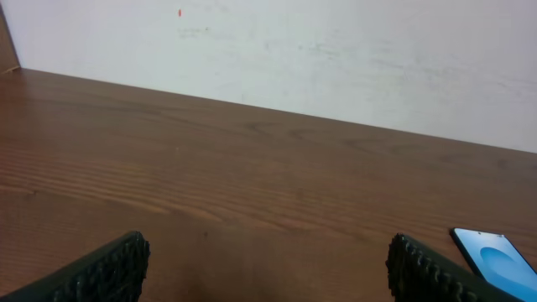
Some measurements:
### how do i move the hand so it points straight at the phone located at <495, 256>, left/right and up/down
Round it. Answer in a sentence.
You point straight at the phone located at <495, 256> after moving 11 inches to the right and 7 inches down.

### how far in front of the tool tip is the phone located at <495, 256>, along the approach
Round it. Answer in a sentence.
Along the gripper's pointing direction, the phone located at <495, 256> lies ahead of the fingertips by 7 inches.

